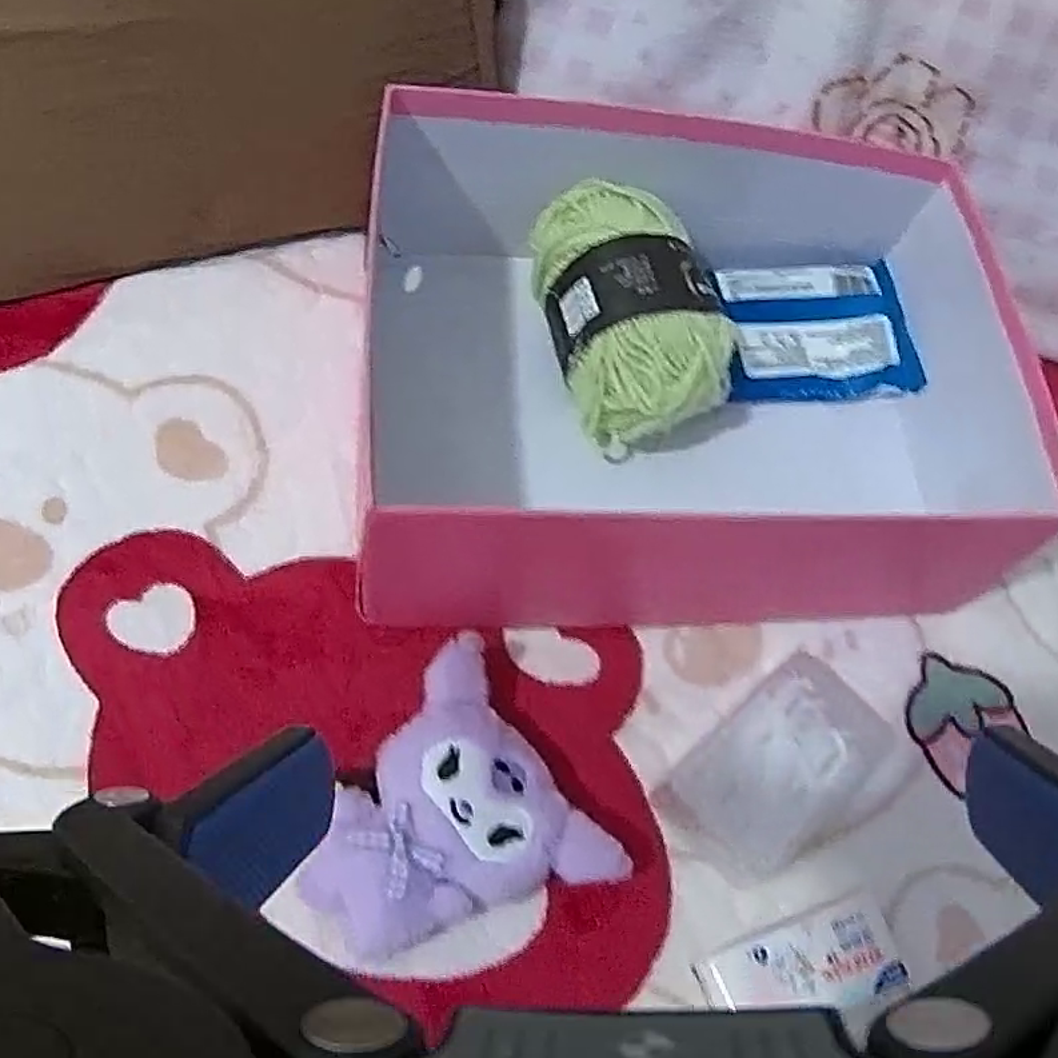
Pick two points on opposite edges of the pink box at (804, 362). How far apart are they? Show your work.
True span ≈ 28.0 cm
Endpoints: (368, 355), (1039, 367)
Apparent span = √((1039 − 368)² + (367 − 355)²) = 671 px
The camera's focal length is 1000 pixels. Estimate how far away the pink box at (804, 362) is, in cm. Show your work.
Distance from the camera = focal length × true span / apparent span = 1000 × 28.0 / 671 = 41.7 cm
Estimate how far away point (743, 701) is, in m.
0.364
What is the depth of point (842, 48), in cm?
40.2
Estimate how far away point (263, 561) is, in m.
0.357
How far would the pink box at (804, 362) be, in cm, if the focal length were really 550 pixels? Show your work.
Distance from the camera = focal length × true span / apparent span = 550 × 28.0 / 671 = 23.0 cm
